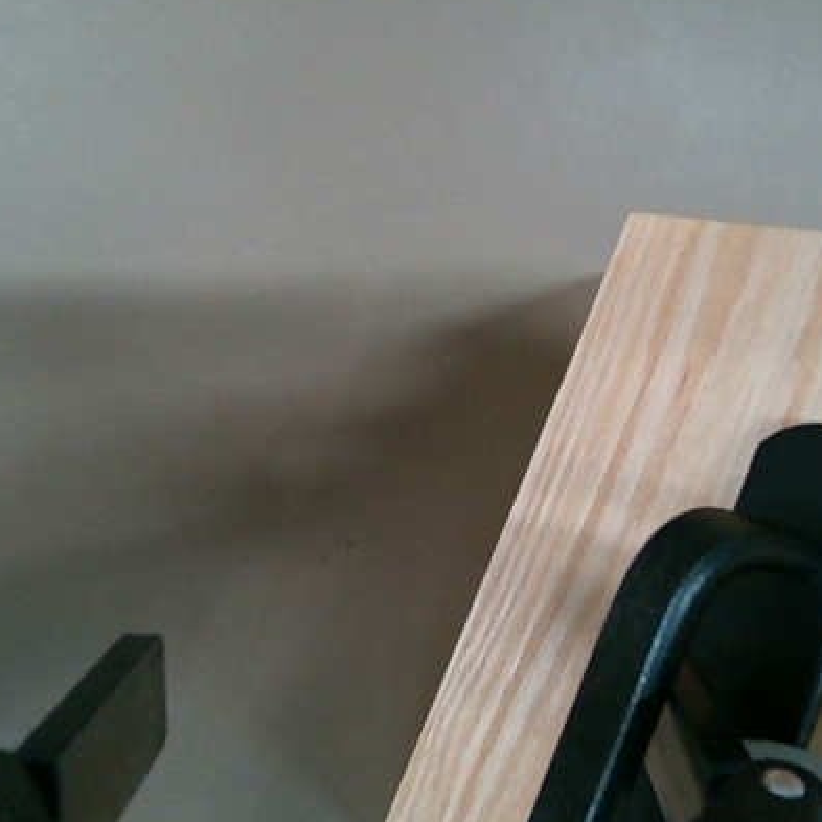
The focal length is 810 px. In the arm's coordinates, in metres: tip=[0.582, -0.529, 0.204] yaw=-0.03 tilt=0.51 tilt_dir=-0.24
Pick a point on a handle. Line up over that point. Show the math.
Handle: pixel (668, 653)
Spot straight below the gripper: (192, 369)
Gap right in the image ≈ 0.028 m
Gap up in the image ≈ 0.011 m (measured in the arm's xy plane; from this camera angle, the point appears below the landing spot)
Image right, in the arm's axes = (cos(yaw), sin(yaw)) = (cos(-0.03), sin(-0.03)) = (1.000, -0.030)
Image up, in the arm's axes = (-sin(yaw), cos(yaw)) = (0.030, 1.000)
Move = gap right × image right + gap up × image up = 0.028 × (1.000, -0.030) + 0.011 × (0.030, 1.000) = (0.028, 0.010) m
Target = tip + move = (0.582, -0.529) + (0.028, 0.010) = (0.610, -0.519) m
Distance to move = √(0.028² + 0.010²) = 0.030 m
Lined up before moving (within 0.02 m)? 0.030 ≥ 0.02, so no
